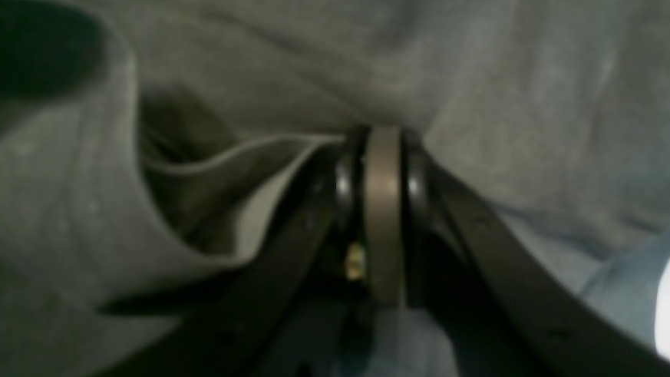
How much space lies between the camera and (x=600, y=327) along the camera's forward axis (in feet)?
0.175

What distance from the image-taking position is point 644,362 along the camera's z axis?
48 mm

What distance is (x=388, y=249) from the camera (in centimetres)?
9.1

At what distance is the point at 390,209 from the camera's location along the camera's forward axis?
8.9 cm

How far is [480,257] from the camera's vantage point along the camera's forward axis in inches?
2.73

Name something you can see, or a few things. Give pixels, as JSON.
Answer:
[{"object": "T-shirt", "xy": [280, 65]}]

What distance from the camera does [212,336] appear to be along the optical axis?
5.9 centimetres

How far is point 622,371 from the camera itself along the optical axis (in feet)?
0.154
